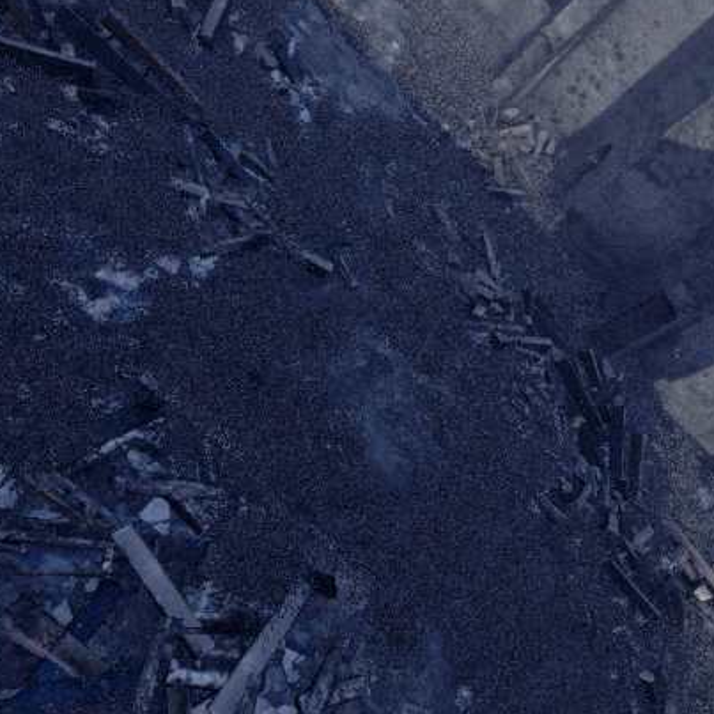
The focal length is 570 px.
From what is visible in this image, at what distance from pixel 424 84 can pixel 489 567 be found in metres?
11.3

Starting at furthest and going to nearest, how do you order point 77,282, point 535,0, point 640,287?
point 535,0 → point 640,287 → point 77,282

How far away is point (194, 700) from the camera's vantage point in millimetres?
4703

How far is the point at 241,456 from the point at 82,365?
5.98 ft

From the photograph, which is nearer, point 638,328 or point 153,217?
point 153,217

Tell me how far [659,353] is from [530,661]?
8304 mm

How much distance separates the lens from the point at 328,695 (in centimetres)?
525

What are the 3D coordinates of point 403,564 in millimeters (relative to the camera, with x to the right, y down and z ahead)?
(540, 2426, 6514)

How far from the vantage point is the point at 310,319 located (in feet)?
23.8

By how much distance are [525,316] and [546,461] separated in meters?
2.76

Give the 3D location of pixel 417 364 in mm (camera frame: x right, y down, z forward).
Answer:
(898, 123, 8409)

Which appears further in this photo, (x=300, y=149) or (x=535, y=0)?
(x=535, y=0)

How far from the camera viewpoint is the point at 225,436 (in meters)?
5.88

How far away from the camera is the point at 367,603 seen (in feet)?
19.9

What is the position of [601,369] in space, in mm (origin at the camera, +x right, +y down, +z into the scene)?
(4871, 271, 11284)

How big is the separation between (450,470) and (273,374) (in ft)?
9.06

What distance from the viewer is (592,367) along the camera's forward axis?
11.1 m

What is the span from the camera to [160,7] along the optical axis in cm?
819

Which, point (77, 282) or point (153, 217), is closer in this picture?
point (77, 282)

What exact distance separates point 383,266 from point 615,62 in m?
10.9

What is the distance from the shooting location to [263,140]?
8.85 metres

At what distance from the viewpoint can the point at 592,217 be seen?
13547 mm

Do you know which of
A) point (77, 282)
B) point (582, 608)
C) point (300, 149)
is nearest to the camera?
point (77, 282)
